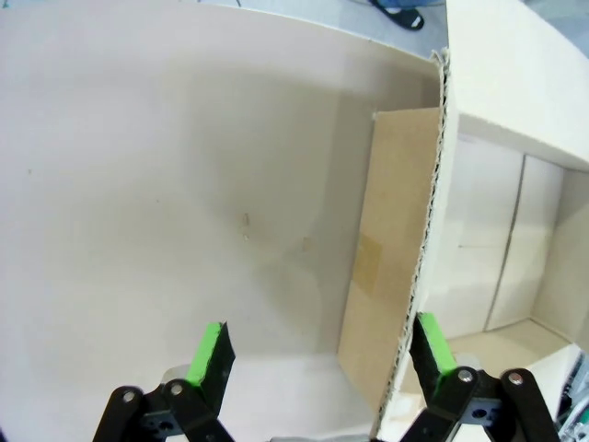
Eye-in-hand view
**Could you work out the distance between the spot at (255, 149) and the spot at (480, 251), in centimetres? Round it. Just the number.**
28

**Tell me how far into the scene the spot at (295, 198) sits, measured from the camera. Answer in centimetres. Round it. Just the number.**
28

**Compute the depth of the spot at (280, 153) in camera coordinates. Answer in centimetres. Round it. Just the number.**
27

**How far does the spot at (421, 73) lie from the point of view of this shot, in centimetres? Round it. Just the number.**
28

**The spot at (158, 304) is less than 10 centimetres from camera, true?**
nope

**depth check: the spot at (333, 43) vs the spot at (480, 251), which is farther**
spot at (480, 251)

